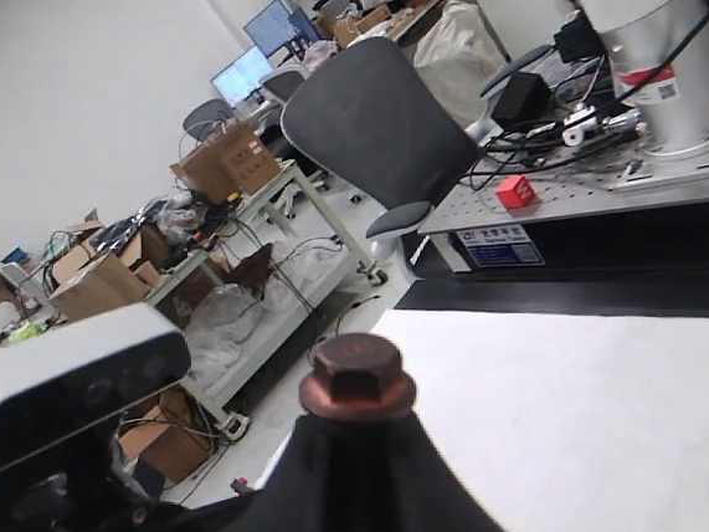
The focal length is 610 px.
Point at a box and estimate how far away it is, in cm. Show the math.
Location: (176, 453)
Endpoints: (135, 427), (196, 468)
Size in the image = √((196 − 135)² + (468 − 427)²) = 73 px
Actual size ≈ 25.6 cm
Distance from the camera = focal length × actual size / size in the image = 610 × 25.6 / 73 = 213.9 cm
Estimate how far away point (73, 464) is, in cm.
22.3
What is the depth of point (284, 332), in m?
2.240
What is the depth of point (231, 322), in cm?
229.5
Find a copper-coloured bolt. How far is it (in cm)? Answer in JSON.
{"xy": [359, 384], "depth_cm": 9.6}
